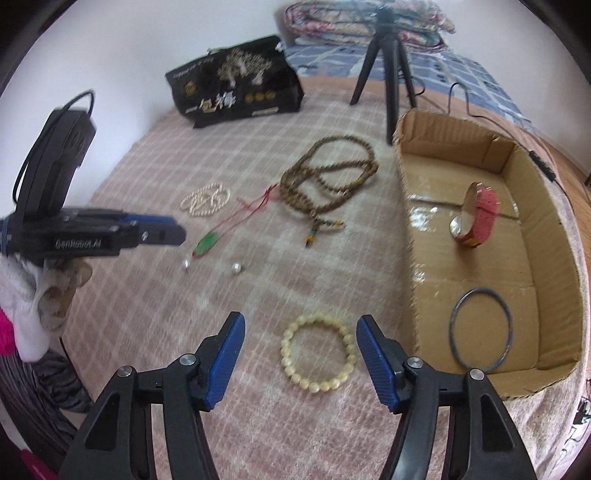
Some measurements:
Prompt: For this image, is the cardboard box at (417, 236) less than 37 centimetres away from the camera?
Response: Yes

Prompt: Range to the spot at (282, 405)?
Response: 14.4 centimetres

Prompt: how far between the spot at (312, 62) and the cardboard box at (417, 236)
Response: 67.2 centimetres

Prompt: Determine whether the spot at (313, 80) is positioned at a distance of less than 20 centimetres from the camera.
Response: No

